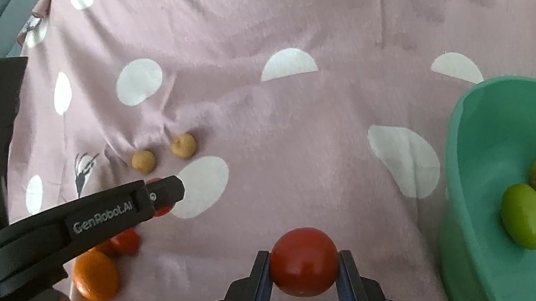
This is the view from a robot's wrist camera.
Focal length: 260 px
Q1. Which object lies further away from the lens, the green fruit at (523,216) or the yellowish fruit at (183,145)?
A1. yellowish fruit

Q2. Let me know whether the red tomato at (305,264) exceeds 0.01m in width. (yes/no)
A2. Yes.

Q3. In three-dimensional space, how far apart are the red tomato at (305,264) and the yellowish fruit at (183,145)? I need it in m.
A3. 0.205

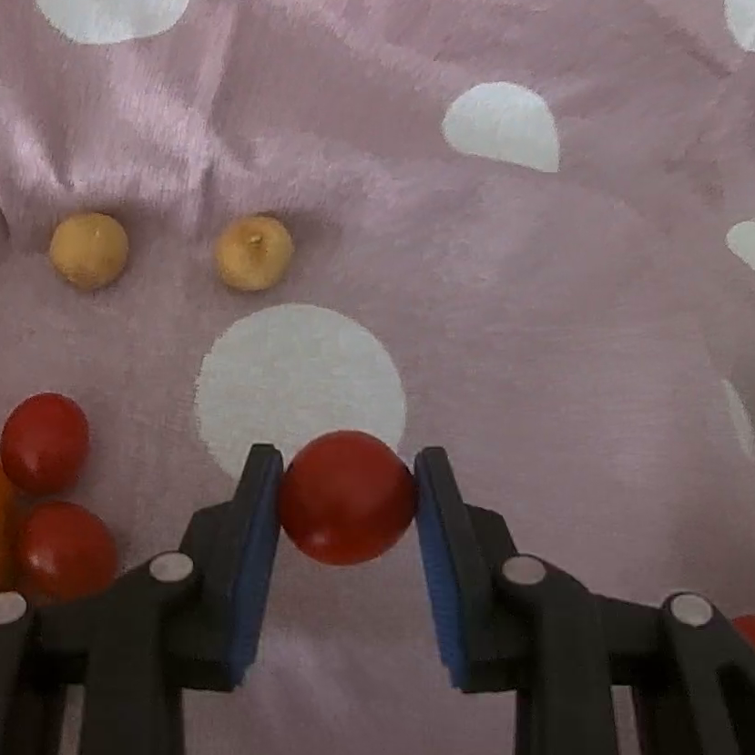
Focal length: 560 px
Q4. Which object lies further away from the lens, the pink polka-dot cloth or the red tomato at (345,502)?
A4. pink polka-dot cloth

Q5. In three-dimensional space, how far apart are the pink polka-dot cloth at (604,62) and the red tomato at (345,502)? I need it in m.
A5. 0.251

